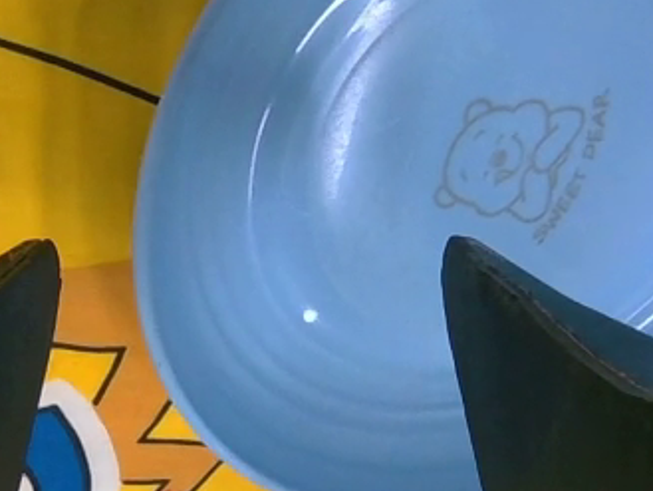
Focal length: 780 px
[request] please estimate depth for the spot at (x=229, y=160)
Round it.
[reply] 17 cm
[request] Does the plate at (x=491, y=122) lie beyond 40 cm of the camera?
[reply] no
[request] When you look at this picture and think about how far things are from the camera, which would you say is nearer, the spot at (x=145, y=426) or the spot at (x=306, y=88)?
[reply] the spot at (x=306, y=88)
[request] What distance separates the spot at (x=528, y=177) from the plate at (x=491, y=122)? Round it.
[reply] 2 cm
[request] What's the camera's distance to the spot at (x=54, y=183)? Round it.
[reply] 17 cm
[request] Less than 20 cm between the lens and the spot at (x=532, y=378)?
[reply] yes
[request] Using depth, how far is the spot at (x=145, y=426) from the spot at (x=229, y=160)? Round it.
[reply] 9 cm
